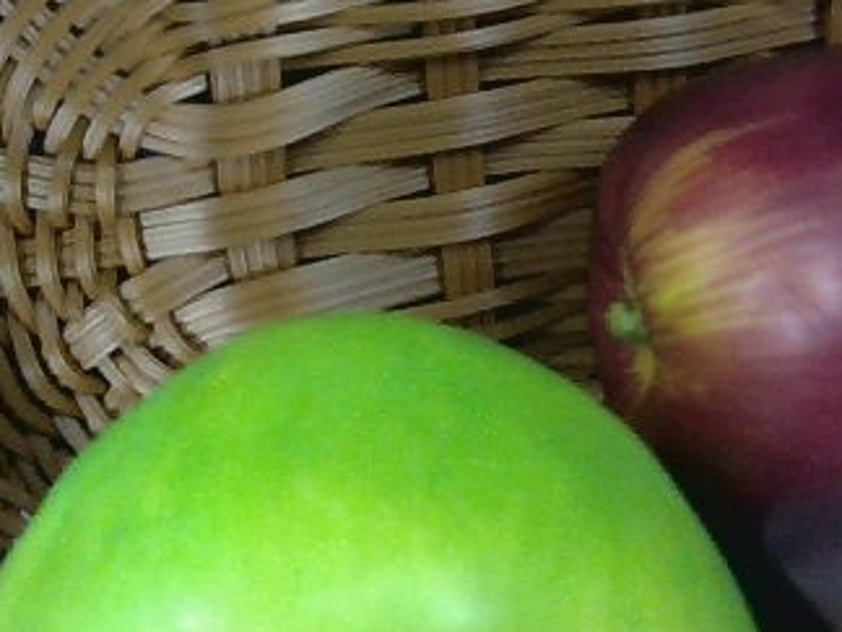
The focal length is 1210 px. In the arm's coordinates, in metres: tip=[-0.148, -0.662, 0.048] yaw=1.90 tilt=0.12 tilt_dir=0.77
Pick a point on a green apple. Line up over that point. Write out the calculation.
Green apple: at (372, 544)
Spot straight below the gripper: (312, 432)
Offset right in the image ≈ -0.001 m
Offset up in the image ≈ 0.030 m, ignoring height (the point only appears below the landing spot because of the viewpoint)
Image right, in the arm's axes = (cos(yaw), sin(yaw)) = (cos(1.90), sin(1.90)) = (-0.323, 0.946)
Image up, in the arm's axes = (-sin(yaw), cos(yaw)) = (-0.946, -0.323)
Move = offset right × image right + offset up × image up = -0.001 × (-0.323, 0.946) + 0.030 × (-0.946, -0.323) = (-0.028, -0.011) m
Target = tip + move = (-0.148, -0.662) + (-0.028, -0.011) = (-0.176, -0.673) m
Length of the move = √((-0.028)² + (-0.011)²) = 0.030 m
Lined up before moving (within 0.02 m)? 0.030 ≥ 0.02, so no
